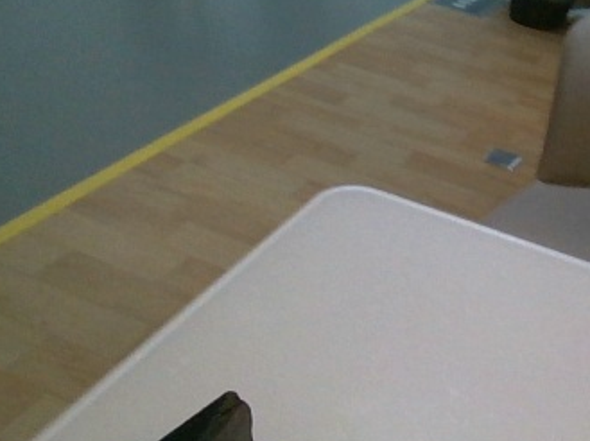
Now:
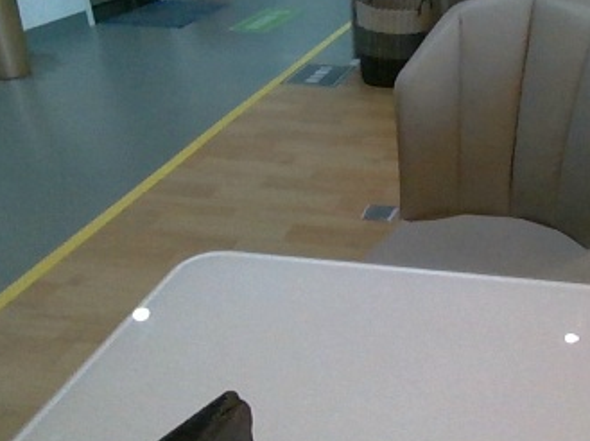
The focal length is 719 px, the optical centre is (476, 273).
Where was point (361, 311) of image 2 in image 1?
[509, 292]
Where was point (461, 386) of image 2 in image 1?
out of view
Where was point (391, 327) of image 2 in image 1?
[540, 320]
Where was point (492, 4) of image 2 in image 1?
out of view
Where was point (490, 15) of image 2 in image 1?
out of view
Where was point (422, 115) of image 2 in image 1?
[586, 75]
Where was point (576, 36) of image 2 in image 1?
out of view
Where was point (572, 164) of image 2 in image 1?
out of view
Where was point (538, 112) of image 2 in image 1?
out of view
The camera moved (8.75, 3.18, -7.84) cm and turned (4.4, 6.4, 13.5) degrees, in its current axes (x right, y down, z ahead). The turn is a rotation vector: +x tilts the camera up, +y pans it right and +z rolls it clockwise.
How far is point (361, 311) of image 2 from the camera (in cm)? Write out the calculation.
Same point in image 1: (509, 292)
Lens distortion: small
With the camera's turn undone = (509, 292) rotated by (-4.4, -6.4, -13.5) degrees = (439, 348)
Parallax in x = 439 - 361 = 78 px
Pixels from centre = 439 - 476 = -37 px
Depth = (focal length * move right - pixels from centre * move ahead) / parallax = (719 * 8.75 - (-37) * (-7.84)) / 78 = (6291.25 - 290.08) / 78 = 6001.17 / 78 = 76.9 cm
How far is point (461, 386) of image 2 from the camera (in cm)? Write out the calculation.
Same point in image 1: out of view, so can't triangulate
Depth by eye: about 66.3 cm
